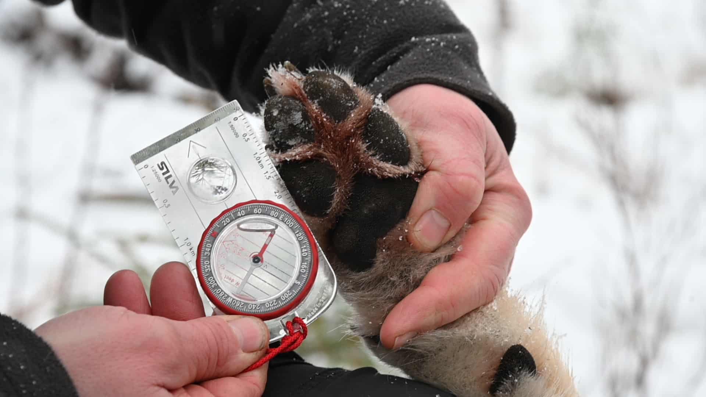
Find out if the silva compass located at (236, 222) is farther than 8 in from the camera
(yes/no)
yes

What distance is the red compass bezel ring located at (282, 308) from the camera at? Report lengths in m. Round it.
The camera is 0.37 m from the red compass bezel ring located at (282, 308).

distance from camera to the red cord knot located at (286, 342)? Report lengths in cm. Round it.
Around 37 cm.

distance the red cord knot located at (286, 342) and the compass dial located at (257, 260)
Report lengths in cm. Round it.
About 4 cm.

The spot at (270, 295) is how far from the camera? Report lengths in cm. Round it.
Estimated at 37 cm.

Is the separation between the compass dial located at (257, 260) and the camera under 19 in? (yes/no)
yes

